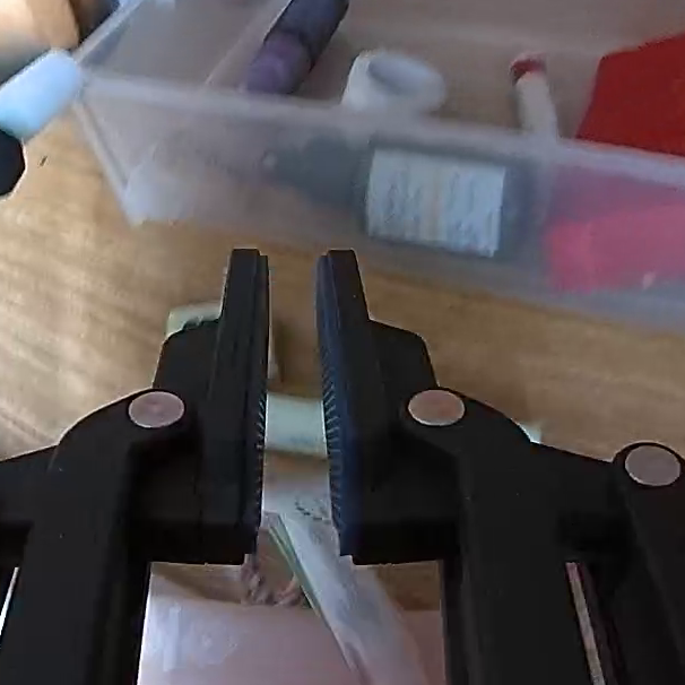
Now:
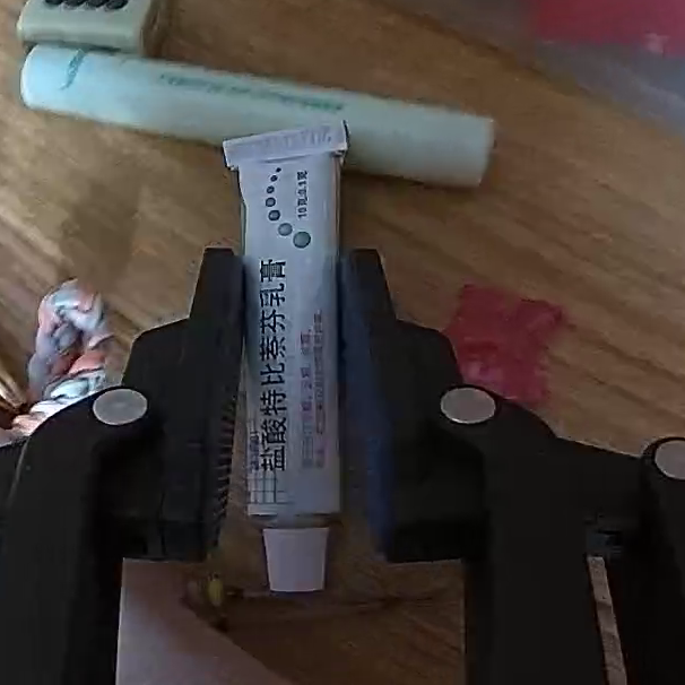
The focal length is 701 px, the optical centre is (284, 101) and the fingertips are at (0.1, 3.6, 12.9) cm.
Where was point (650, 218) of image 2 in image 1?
[667, 401]
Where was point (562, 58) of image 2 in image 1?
[582, 301]
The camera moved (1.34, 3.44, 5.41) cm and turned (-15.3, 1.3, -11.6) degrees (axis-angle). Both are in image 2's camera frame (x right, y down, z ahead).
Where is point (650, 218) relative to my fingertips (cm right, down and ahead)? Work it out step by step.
In image 1: (667, 401)
Lens distortion: too large to triangulate
Estimated depth ≈ 13.7 cm
Right of the camera ≈ 8.0 cm
Down from the camera ≈ 2.6 cm
Offset = (right, down, depth) − fingertips = (8.0, 2.6, 13.7) − (0.1, 3.6, 12.9) = (7.9, -1.0, 0.8) cm
Between the fingers? no
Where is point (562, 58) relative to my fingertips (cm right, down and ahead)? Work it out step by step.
In image 1: (582, 301)
Lens distortion: too large to triangulate
Estimated depth ≈ 15.7 cm
Right of the camera ≈ 6.6 cm
Down from the camera ≈ -1.0 cm
Offset = (right, down, depth) − fingertips = (6.6, -1.0, 15.7) − (0.1, 3.6, 12.9) = (6.5, -4.6, 2.8) cm
Between the fingers? no
